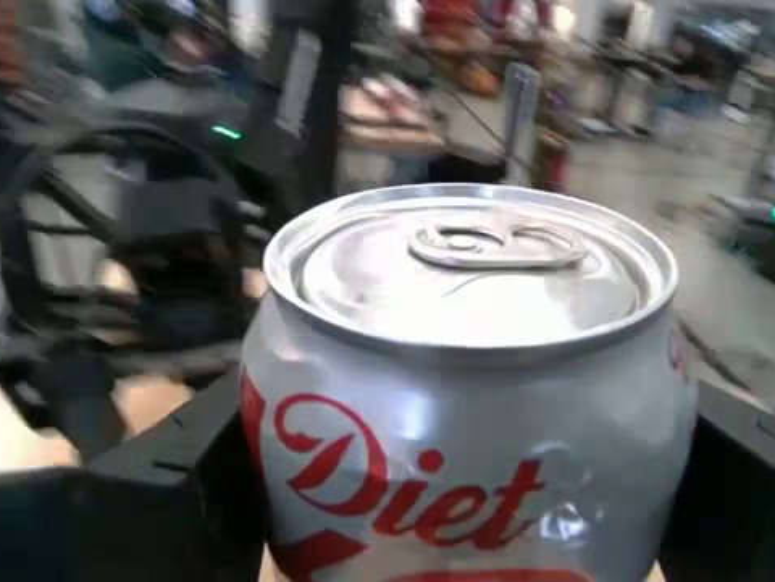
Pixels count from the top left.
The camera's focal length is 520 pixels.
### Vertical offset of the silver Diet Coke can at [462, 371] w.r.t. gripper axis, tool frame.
Up by 27 millimeters.

